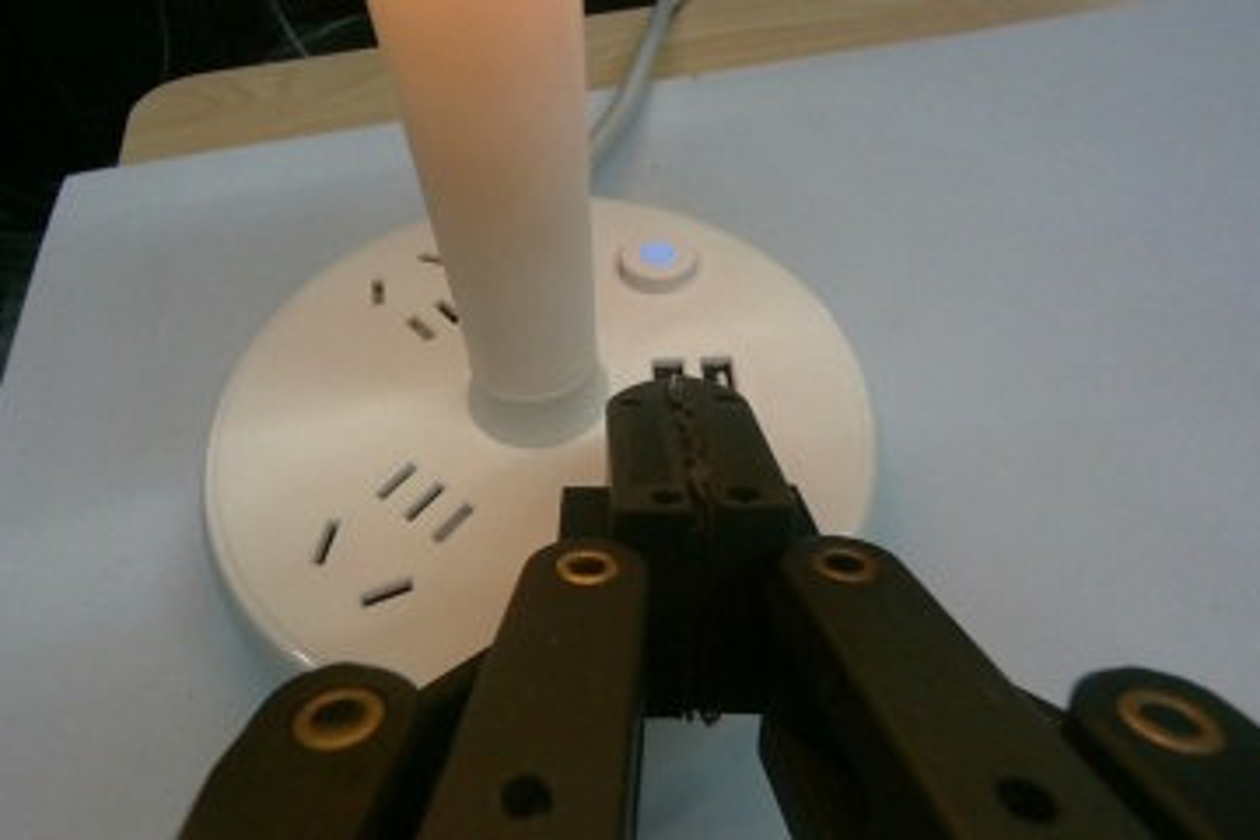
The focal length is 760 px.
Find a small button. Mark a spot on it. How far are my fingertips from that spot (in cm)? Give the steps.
Where the fingertips would meet: pixel (663, 470), depth ≈ 11.4 cm
Small button: pixel (656, 257), depth ≈ 15.1 cm
Ahead = object depth - fingertip depth = 15.1 - 11.4 = 3.7 cm
Right of the fingertips ≈ 0.2 cm
Down from the fingertips ≈ -4.0 cm
Total distance = sqrt(ahead^2 + right^2 + down^2) = sqrt(3.7^2 + 0.2^2 + (-4.0)^2) = 5.5 cm
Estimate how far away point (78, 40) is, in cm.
110.2
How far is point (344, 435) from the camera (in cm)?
13.2
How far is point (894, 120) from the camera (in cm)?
23.5
